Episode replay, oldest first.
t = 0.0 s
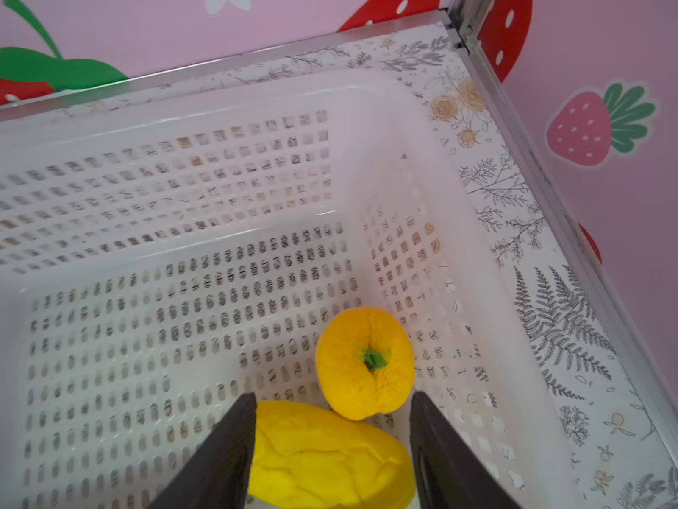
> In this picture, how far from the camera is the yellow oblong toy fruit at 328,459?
The yellow oblong toy fruit at 328,459 has a depth from the camera of 15.9 cm.
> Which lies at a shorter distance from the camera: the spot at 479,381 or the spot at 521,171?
Between the spot at 479,381 and the spot at 521,171, the one closer to the camera is the spot at 479,381.
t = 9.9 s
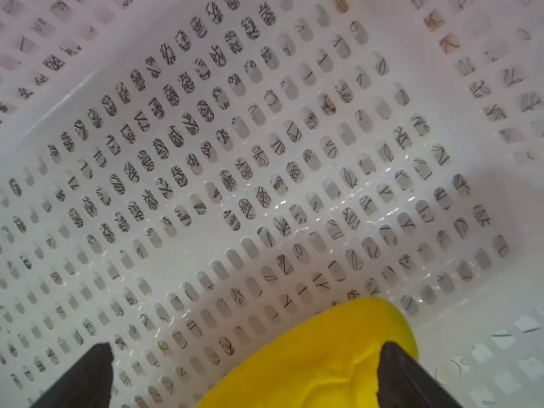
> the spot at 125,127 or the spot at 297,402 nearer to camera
Of the spot at 125,127 and the spot at 297,402, the shallower in depth is the spot at 297,402.
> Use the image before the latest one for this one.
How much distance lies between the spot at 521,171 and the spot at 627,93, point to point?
From the spot at 521,171 to the spot at 627,93 it is 8.5 cm.
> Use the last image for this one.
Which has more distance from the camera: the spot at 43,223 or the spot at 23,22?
Of the two, the spot at 23,22 and the spot at 43,223, the farther is the spot at 43,223.
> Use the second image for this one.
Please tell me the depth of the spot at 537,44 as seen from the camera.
The range from the camera to the spot at 537,44 is 10.2 cm.
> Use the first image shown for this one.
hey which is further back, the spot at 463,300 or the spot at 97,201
Measured from the camera, the farther of the spot at 463,300 and the spot at 97,201 is the spot at 97,201.
